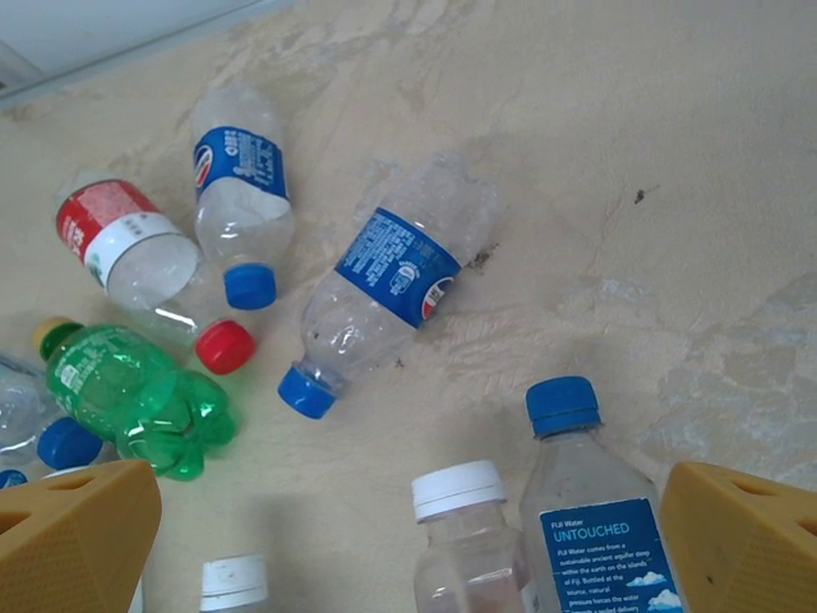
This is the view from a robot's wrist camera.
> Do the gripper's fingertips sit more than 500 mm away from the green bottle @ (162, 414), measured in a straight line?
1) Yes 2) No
2
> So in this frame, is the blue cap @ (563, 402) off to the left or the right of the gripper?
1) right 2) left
1
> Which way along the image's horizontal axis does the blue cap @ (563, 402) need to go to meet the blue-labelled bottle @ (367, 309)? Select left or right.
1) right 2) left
2
